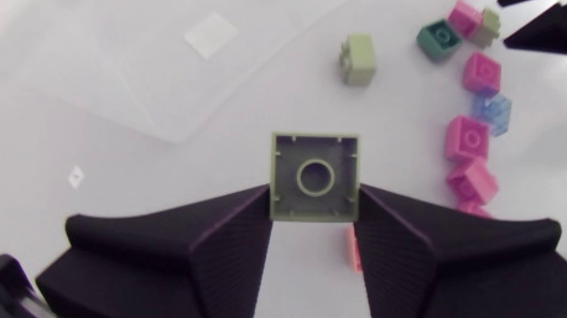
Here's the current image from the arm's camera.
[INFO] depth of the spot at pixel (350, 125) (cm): 21.0
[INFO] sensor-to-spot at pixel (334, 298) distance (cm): 18.4
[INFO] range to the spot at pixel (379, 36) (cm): 22.6
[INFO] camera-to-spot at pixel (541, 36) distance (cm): 13.5
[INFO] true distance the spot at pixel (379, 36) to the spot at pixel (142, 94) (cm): 22.1
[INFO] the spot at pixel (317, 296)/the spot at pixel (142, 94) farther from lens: spot at pixel (142, 94)
